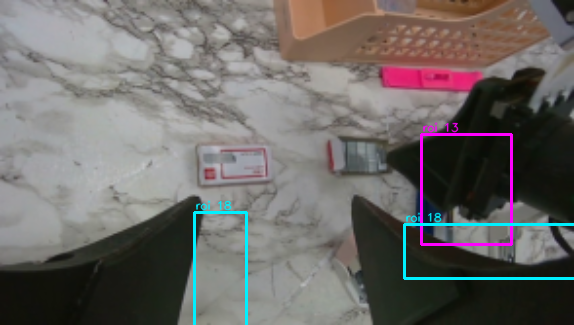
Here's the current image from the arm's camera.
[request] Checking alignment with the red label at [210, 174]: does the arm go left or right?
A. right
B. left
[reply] B. left
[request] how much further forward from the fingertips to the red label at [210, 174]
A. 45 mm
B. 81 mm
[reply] B. 81 mm
